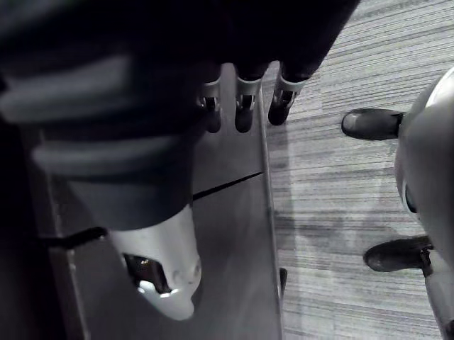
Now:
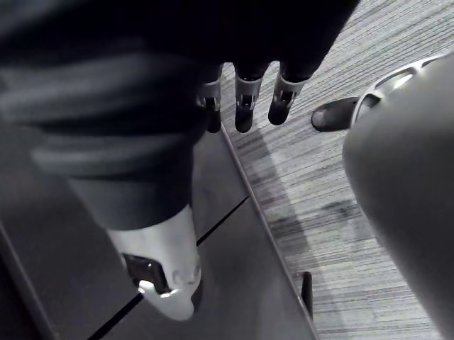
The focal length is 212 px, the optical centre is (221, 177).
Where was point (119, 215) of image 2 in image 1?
on the gripper
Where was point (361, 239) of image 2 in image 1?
[348, 253]
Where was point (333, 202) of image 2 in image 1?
[334, 210]
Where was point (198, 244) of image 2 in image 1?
[219, 188]
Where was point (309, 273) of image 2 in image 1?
[285, 270]
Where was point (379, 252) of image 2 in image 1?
[362, 270]
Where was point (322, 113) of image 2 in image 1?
[356, 117]
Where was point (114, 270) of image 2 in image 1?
hidden
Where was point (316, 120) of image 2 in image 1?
[347, 122]
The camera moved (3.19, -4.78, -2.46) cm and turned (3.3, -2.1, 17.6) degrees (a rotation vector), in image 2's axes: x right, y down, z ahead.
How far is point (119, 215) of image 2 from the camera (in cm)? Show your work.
In image 1: it moves with the camera, so can't triangulate
Depth by eye ≈ 5.2 cm
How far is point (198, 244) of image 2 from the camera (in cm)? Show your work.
In image 1: (219, 188)
Lens distortion: small
Corrected for the turn = (219, 188) rotated by (-3.3, 2.1, -17.6) degrees = (232, 199)
Shift in y = 199 − 244 = -45 px
Pixels from centre = 199 − 177 = 22 px
Depth = (focal length × move down − pixels from centre × move ahead) ÷ shift = (212 × (-4.78) − 22 × (-2.46)) ÷ (-45) = (-1013.36 − (-54.12)) ÷ (-45) = -959.24 ÷ (-45) = 21.3 cm
